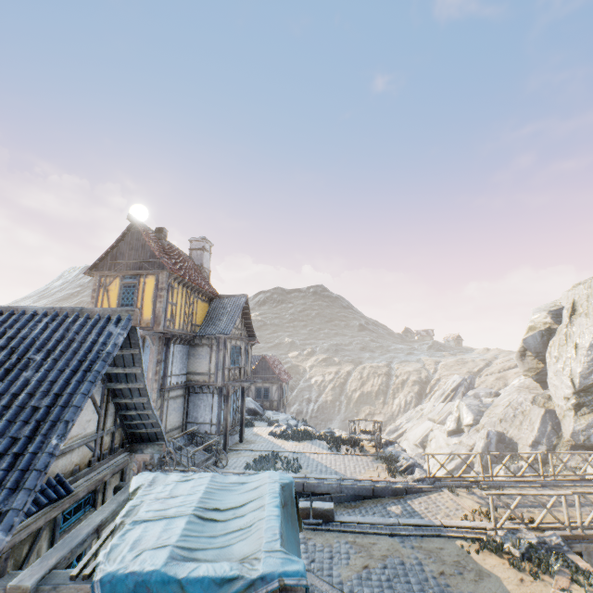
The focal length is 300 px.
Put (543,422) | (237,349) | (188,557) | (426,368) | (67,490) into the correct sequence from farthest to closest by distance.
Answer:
(426,368), (543,422), (237,349), (67,490), (188,557)

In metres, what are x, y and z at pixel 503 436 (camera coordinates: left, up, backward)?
(-21.52, -14.59, -30.81)

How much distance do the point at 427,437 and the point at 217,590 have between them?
44398mm

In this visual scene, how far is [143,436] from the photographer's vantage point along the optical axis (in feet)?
23.5

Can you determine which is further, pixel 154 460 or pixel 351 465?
pixel 351 465

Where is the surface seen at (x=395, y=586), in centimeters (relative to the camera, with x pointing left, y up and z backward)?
(-250, -733, -751)

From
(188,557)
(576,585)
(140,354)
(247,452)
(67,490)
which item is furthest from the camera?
(247,452)

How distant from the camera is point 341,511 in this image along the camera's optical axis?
12.6 m

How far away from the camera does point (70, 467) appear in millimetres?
5141

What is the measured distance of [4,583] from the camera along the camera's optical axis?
11.2 ft

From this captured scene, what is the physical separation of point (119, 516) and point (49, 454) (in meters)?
1.94

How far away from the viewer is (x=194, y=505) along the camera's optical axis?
5047 mm

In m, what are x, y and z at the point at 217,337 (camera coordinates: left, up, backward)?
(4.97, -2.59, -18.61)

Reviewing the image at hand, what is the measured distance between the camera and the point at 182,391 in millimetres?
17953

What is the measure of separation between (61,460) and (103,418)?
1.18 meters

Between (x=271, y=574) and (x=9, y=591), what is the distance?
2903 mm

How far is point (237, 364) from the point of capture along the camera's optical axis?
67.7 feet

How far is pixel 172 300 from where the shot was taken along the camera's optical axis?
1585 cm

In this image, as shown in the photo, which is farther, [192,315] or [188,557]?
[192,315]

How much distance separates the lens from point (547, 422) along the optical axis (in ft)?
92.1

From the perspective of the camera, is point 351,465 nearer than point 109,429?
No

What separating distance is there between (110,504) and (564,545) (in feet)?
41.3

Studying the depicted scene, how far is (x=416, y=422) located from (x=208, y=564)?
50.7 meters
